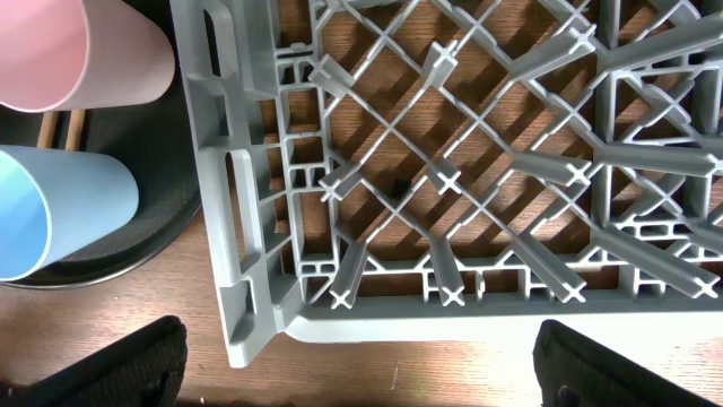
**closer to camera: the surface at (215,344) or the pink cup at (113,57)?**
Going with the pink cup at (113,57).

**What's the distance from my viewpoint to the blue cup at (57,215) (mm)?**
It's roughly 198 millimeters from the lens.

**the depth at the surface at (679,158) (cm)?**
I'd say 16.0 centimeters.

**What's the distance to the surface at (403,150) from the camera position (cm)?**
It's 24.8 centimeters away.

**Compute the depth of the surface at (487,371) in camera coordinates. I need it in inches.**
Its depth is about 10.8 inches.

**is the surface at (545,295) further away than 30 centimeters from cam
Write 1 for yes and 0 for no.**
0

